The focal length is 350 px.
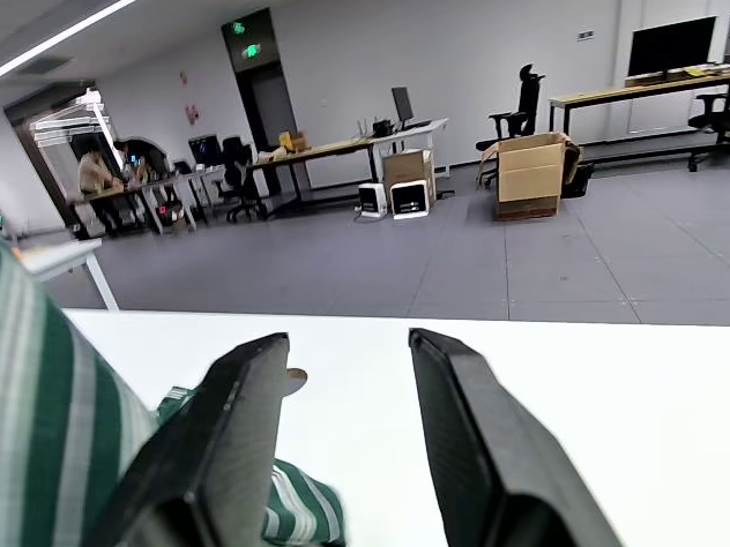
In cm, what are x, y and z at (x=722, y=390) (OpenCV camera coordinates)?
(27.5, 9.0, 26.2)

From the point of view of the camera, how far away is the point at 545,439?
59 millimetres

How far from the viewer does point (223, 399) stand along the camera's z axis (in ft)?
0.21

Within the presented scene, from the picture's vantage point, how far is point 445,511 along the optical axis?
0.07m

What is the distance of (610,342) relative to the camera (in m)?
0.33

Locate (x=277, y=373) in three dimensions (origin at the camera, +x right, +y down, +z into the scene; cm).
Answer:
(-2.2, 2.6, 8.7)

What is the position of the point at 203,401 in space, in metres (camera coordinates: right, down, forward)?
(-0.030, 0.024, 0.064)

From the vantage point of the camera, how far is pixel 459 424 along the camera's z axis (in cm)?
6.3

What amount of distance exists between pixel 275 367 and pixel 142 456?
0.03 meters

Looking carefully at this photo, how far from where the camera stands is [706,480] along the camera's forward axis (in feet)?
0.69

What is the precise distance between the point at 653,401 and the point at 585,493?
29.0cm

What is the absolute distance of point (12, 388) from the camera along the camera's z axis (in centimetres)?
11.2

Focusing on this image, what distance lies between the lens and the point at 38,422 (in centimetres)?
11.5

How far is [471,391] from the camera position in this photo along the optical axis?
0.07m

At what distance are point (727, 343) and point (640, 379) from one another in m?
0.10
